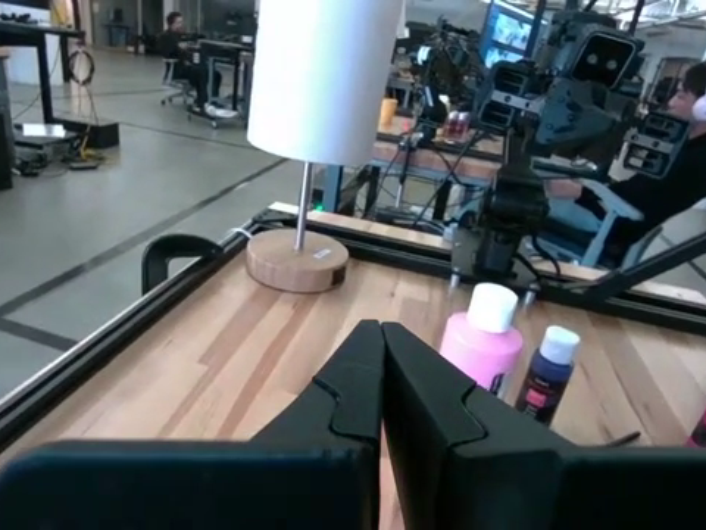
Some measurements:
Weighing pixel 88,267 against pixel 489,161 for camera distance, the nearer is pixel 489,161.
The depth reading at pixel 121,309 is 2.0 m.
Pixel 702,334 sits 0.7 m from the camera.
